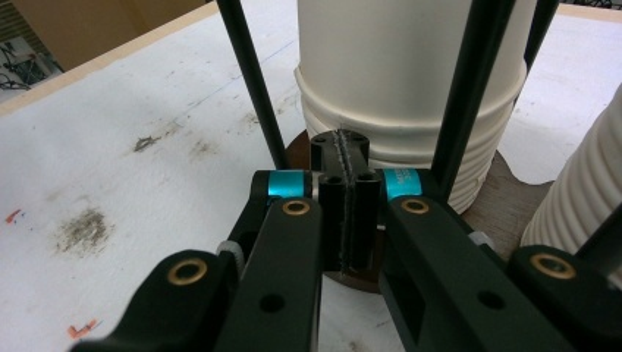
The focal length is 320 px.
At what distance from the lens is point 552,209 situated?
9.2cm

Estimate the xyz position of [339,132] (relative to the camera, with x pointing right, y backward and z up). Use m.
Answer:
(0.008, -0.092, 0.012)

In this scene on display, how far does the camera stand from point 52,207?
178 mm

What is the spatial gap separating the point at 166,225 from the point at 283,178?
10.7 cm

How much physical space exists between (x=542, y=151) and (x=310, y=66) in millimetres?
133

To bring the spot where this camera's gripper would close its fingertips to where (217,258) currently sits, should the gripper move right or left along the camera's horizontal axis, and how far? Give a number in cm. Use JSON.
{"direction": "left", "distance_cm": 2.5}

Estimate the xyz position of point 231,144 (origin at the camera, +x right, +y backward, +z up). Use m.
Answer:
(-0.048, -0.194, 0.019)

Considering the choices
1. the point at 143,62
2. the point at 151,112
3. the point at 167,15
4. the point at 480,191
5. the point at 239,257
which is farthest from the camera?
the point at 167,15

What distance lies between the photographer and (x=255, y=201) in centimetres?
7.6

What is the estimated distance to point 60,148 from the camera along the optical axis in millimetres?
215

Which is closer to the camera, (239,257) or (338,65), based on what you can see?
(239,257)

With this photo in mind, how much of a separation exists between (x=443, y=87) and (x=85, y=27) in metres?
1.86

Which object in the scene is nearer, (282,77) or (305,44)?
(305,44)

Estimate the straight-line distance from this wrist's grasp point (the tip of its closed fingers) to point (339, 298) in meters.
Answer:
0.04

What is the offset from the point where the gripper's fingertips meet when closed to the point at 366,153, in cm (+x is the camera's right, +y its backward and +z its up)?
(0.6, 2.5, 1.3)

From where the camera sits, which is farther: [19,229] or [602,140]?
[19,229]

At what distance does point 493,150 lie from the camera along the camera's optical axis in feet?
0.34

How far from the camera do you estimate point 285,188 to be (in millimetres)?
76

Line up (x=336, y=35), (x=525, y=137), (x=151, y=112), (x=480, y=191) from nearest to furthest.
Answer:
(x=336, y=35), (x=480, y=191), (x=525, y=137), (x=151, y=112)

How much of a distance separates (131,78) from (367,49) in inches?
10.17

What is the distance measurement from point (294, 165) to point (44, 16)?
74.89 inches

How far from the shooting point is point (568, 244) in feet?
0.27

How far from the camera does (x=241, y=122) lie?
208 millimetres

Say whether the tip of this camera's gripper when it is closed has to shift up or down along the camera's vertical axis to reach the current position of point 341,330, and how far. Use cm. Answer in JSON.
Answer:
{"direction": "down", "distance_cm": 5.0}

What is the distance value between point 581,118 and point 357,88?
0.16 metres

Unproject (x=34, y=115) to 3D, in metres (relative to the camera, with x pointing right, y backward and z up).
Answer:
(-0.219, -0.250, 0.048)

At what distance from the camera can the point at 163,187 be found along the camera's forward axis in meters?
0.18
